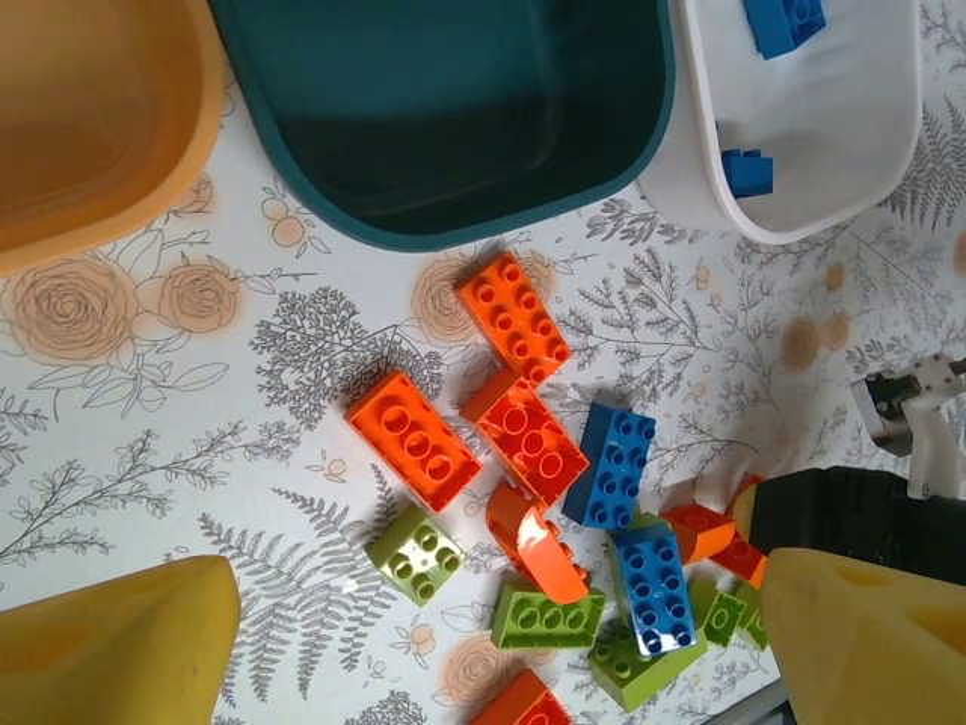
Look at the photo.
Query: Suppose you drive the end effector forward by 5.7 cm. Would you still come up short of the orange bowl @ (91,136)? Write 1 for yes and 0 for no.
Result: 1
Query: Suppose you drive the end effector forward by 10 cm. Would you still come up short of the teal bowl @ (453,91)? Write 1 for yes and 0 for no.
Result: 1
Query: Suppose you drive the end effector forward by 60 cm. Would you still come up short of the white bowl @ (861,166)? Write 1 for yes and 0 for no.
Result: 0
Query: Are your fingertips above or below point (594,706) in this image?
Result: above
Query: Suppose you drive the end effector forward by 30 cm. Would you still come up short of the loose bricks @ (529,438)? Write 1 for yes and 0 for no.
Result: 0
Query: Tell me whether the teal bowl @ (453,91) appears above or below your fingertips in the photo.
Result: above
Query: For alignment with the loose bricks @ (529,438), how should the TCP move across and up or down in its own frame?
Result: right by 1.7 cm; down by 8.6 cm
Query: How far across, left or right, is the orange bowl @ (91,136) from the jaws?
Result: left by 13.8 cm
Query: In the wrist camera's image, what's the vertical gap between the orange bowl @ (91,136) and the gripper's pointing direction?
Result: up by 5.5 cm
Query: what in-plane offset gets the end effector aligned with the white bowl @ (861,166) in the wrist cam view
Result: right by 20.5 cm; up by 2.9 cm
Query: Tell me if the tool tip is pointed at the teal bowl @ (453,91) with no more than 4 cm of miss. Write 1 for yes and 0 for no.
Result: 0
